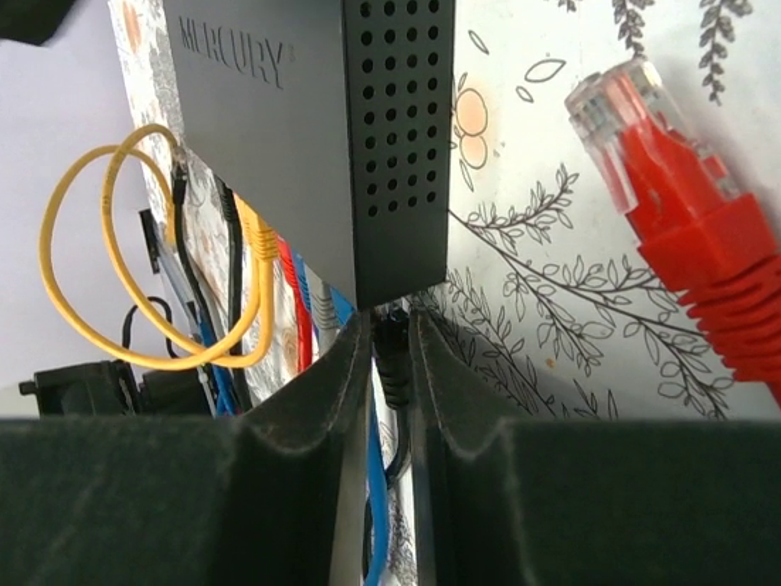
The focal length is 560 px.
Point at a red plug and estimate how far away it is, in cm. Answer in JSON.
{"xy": [706, 239], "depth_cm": 6.5}
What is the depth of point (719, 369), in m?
0.081
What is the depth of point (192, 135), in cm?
22.9
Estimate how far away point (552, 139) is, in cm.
9.8
